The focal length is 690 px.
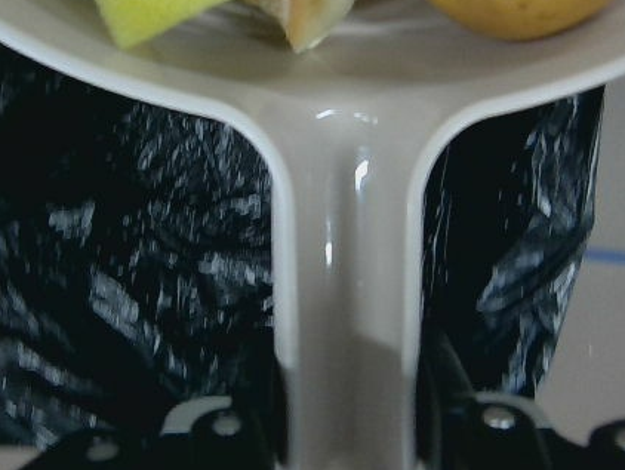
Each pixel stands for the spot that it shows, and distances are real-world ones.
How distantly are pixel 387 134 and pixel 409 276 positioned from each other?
31 mm

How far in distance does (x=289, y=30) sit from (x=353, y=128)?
0.04m

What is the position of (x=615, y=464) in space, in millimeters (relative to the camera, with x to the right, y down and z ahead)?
(45, 34, 105)

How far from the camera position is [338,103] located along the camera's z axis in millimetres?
151

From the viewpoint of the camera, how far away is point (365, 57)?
177 millimetres

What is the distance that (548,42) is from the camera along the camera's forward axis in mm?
166

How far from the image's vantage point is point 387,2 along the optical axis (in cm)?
18.8

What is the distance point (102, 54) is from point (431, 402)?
0.10 metres

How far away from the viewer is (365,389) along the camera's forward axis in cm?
14.8

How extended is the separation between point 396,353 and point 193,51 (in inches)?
3.35

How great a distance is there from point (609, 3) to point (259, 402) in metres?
0.13

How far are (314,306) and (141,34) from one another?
0.228 ft

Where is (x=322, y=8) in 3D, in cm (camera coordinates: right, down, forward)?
(0.2, -5.5, 16.5)

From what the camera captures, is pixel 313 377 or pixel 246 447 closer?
pixel 246 447

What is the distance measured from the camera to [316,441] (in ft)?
0.48

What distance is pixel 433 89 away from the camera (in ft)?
0.50

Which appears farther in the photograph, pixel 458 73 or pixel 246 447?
pixel 458 73

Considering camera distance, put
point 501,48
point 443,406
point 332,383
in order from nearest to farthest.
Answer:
point 443,406 → point 332,383 → point 501,48

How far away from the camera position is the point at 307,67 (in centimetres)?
16.9

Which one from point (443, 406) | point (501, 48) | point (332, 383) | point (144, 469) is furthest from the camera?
point (501, 48)

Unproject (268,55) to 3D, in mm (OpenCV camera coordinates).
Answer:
(-11, -45, 172)

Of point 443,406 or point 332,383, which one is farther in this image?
point 332,383

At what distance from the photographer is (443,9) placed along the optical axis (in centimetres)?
17.7
